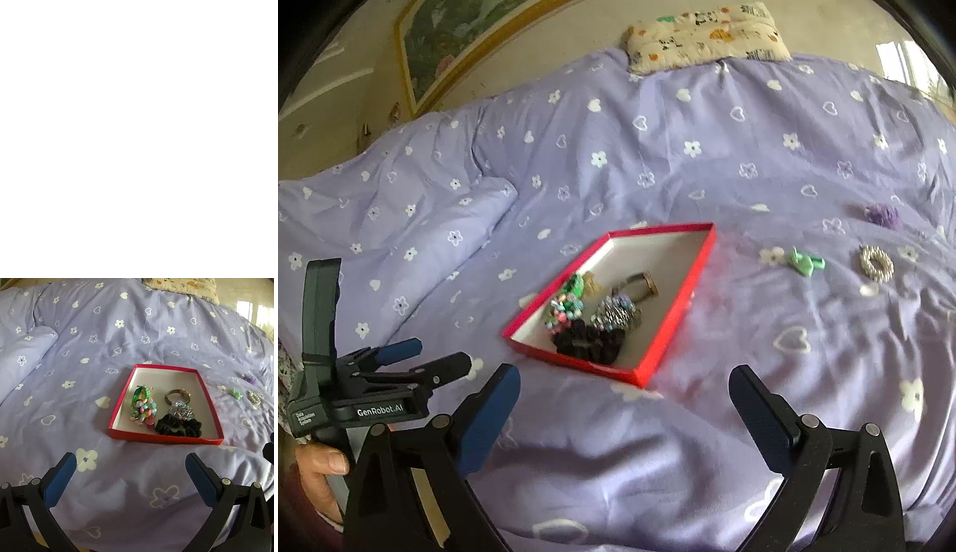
1. The shallow red box @ <685, 293> is how far from the camera? (in cm) No need to be exact.
28 cm.
2. Which is at a greater distance from the camera, pixel <450, 247> or the green clip @ <805, 260>?
Pixel <450, 247>.
3. Compute the norm of the vector from the shallow red box @ <685, 293> to the green clip @ <805, 260>. (in cm) No need to be exact.
16 cm.
4. If I'm looking through this camera, how far away is pixel <481, 404>? (in cm) No need to be exact.
7 cm.
5. Estimate the camera's range to pixel <693, 313>. (in cm) No need to be exact.
28 cm.
